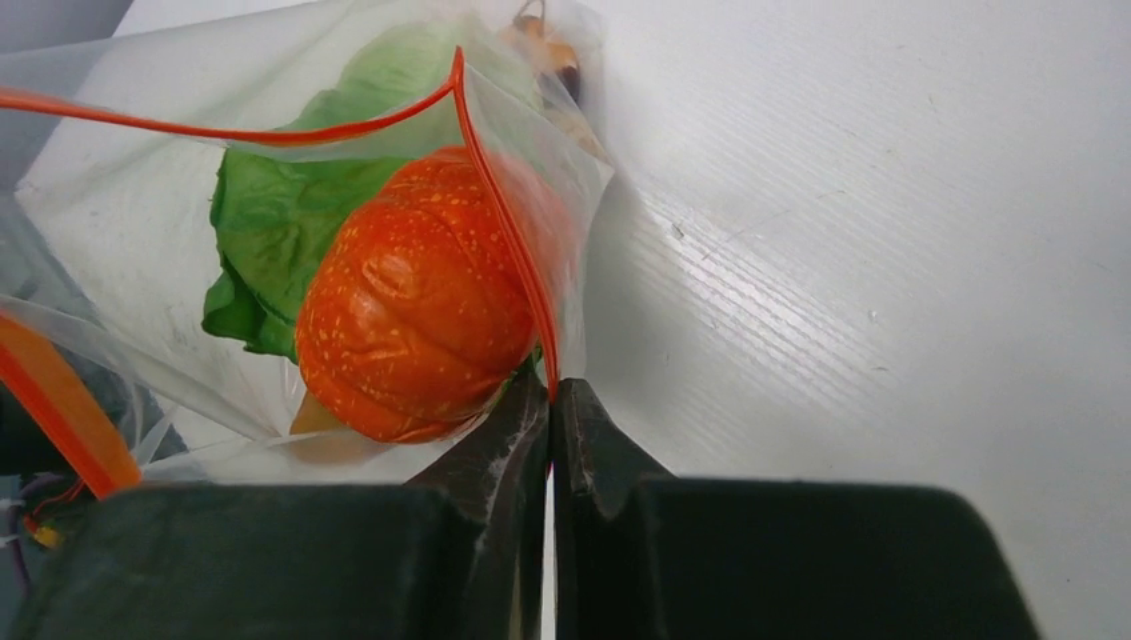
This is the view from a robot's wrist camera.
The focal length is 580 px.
How wide must the gripper open to fit around the orange pumpkin located at (414, 332)?
A. 2.3 in B. 3.9 in
-> A
What is the distance between the camera and the orange pumpkin located at (414, 332)?
A. 3.4 in B. 5.1 in C. 7.7 in D. 11.6 in
-> B
